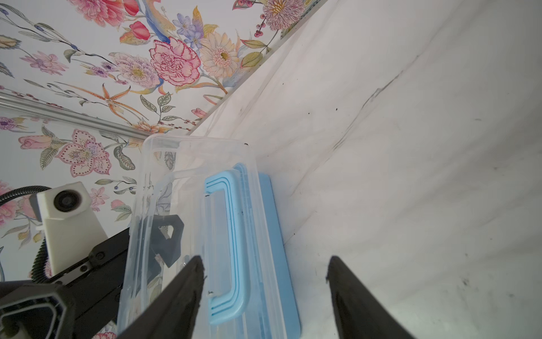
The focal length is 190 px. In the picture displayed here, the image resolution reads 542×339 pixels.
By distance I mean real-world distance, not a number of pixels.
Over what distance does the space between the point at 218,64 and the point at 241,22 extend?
0.133m

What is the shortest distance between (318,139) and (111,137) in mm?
844

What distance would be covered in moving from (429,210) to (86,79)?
82.7 cm

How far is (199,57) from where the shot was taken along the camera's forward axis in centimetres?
50.5

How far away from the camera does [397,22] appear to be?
252 millimetres

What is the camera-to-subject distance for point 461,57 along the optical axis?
0.650ft

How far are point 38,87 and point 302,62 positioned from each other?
79.2 cm

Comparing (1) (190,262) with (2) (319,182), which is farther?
(2) (319,182)

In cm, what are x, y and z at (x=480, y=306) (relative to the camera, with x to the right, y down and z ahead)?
(18.2, 11.5, 16.0)

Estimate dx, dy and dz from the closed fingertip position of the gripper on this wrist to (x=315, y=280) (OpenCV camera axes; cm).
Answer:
(7.5, 11.0, 17.7)

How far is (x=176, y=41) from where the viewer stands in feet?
1.519

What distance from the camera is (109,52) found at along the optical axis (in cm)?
48.1

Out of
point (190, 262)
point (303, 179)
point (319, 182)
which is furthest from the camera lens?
point (303, 179)

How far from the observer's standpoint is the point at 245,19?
42.4cm

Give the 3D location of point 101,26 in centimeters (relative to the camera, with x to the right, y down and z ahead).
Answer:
(-36.2, -27.9, 42.2)

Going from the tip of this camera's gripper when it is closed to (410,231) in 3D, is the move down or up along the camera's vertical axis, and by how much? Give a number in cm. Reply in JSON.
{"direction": "down", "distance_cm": 2.1}

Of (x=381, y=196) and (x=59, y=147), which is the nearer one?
(x=381, y=196)

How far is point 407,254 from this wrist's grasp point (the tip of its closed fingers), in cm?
19.2

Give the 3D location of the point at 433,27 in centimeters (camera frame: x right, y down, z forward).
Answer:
(19.9, -14.5, 22.2)

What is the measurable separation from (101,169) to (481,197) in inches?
38.66

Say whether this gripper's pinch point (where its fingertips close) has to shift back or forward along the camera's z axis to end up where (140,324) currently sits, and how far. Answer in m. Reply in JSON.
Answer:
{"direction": "back", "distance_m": 0.036}

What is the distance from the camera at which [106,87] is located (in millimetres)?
593

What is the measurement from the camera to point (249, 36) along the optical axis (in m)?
0.459

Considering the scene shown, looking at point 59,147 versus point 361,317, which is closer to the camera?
point 361,317

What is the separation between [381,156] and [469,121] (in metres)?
0.080

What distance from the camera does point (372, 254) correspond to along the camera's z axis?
8.85 inches

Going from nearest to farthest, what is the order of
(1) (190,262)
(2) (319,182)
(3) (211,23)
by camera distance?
1. (1) (190,262)
2. (2) (319,182)
3. (3) (211,23)
